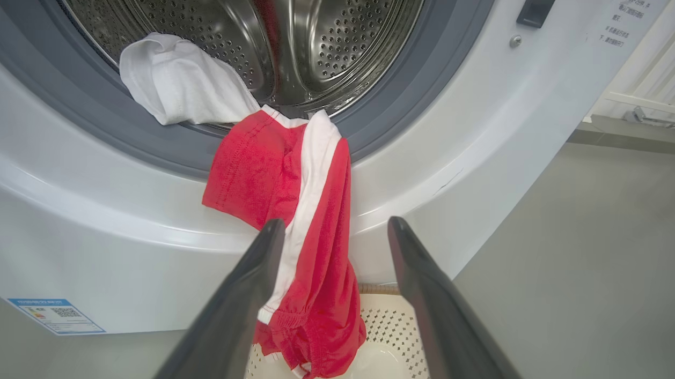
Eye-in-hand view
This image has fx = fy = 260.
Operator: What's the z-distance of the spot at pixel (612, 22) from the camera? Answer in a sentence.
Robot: From the lens, the spot at pixel (612, 22) is about 7.1 inches away.
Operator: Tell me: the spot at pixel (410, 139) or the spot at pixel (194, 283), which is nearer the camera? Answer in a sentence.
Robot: Between the spot at pixel (410, 139) and the spot at pixel (194, 283), the one closer to the camera is the spot at pixel (410, 139).
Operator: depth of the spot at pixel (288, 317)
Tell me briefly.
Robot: The spot at pixel (288, 317) sits 9.3 inches from the camera.
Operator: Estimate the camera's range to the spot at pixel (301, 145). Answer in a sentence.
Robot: Seen from the camera, the spot at pixel (301, 145) lies at a depth of 9.3 inches.
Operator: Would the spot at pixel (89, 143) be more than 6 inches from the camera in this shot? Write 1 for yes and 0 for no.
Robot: 1
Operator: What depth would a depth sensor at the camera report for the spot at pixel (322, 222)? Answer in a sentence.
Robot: From the lens, the spot at pixel (322, 222) is about 9.0 inches away.
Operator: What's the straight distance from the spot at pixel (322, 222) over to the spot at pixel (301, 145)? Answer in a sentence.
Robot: Taking depth into account, the spot at pixel (322, 222) and the spot at pixel (301, 145) are 2.8 inches apart.
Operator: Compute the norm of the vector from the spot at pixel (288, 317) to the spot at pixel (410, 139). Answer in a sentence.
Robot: Between the spot at pixel (288, 317) and the spot at pixel (410, 139), the distance is 7.9 inches.
